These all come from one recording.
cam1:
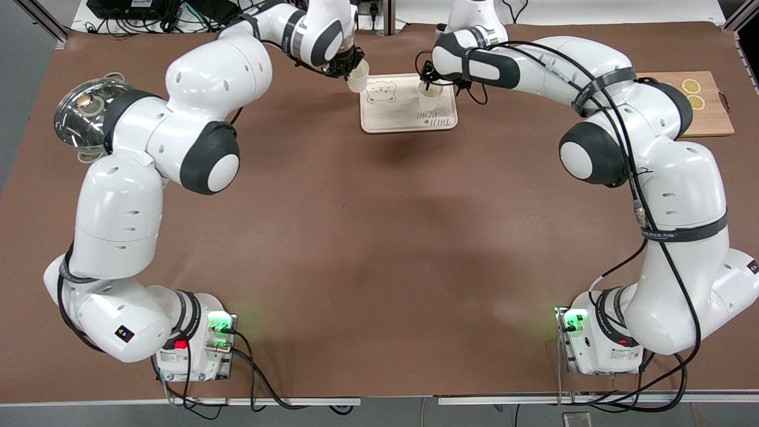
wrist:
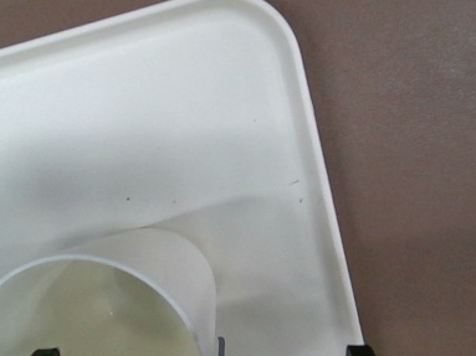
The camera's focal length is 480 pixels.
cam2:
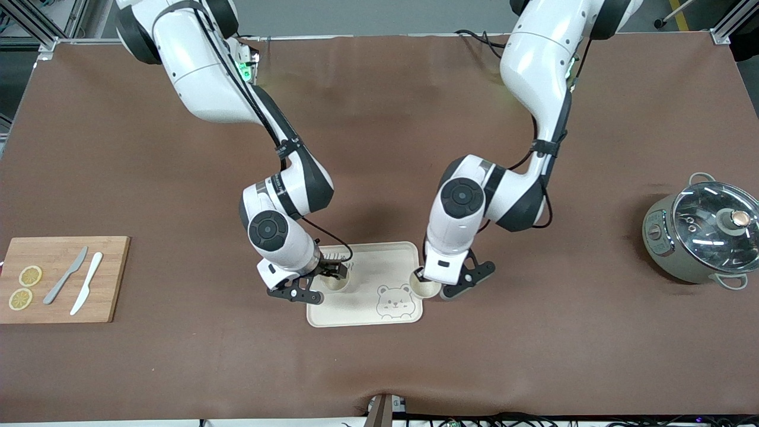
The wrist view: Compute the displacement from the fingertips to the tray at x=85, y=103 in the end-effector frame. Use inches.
2.2 inches left, 3.4 inches up, 2.5 inches forward

